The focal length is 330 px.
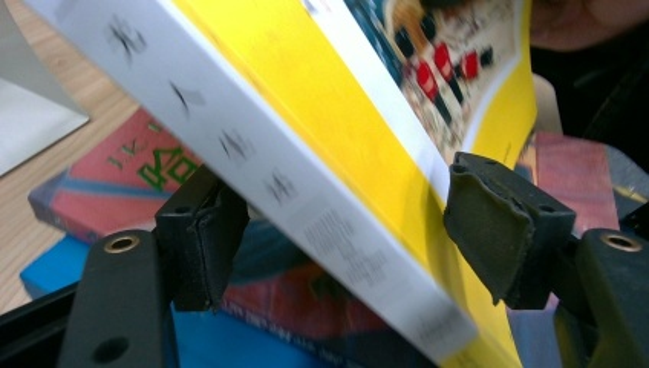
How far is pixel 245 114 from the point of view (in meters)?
0.07

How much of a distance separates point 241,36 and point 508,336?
0.427ft

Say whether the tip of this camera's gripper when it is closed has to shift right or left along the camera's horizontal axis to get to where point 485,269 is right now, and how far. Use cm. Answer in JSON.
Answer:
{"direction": "right", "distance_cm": 3.0}

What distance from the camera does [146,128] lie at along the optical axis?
16.4 cm

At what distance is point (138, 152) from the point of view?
0.15 m

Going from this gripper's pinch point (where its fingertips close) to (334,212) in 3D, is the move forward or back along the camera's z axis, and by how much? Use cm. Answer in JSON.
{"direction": "back", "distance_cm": 3.7}

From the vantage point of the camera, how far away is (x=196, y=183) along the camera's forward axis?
0.08 meters

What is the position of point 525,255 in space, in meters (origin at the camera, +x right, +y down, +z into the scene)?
(0.041, 0.014, 0.067)

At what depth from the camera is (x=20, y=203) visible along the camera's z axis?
186mm

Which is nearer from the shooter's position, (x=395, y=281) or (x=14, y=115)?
(x=395, y=281)

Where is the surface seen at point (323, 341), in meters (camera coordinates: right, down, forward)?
(0.000, 0.056, 0.118)

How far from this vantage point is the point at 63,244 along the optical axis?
0.461 feet

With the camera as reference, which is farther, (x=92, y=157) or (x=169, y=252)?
(x=92, y=157)

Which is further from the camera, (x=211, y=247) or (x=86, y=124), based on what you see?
(x=86, y=124)

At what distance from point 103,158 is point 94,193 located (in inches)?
0.80

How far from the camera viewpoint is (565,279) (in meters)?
0.06

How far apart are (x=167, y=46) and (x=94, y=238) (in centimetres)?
10.6

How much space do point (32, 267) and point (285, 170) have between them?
130 millimetres

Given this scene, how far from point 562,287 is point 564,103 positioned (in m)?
0.34

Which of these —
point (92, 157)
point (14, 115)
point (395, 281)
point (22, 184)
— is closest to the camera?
point (395, 281)

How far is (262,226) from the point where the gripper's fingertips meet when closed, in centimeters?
5.0

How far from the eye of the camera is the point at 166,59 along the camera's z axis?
0.204 feet

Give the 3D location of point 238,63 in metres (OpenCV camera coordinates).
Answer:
(-0.017, -0.024, 0.065)

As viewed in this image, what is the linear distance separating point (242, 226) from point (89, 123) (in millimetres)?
203

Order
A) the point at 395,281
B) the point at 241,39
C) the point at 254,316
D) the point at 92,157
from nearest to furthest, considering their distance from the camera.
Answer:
1. the point at 241,39
2. the point at 395,281
3. the point at 254,316
4. the point at 92,157

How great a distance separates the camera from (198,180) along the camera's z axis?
8.5 cm

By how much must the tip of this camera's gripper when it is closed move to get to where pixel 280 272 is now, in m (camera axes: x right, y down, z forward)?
(-0.027, 0.033, 0.020)
